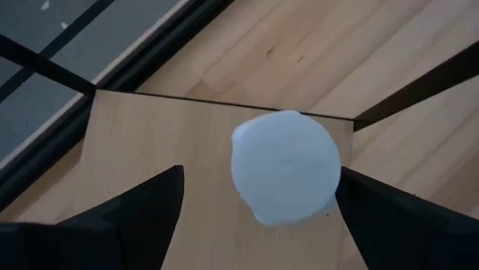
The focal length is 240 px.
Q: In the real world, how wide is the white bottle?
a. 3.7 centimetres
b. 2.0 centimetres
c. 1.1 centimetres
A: a. 3.7 centimetres
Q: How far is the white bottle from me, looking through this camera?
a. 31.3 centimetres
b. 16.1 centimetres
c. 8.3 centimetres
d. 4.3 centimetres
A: c. 8.3 centimetres
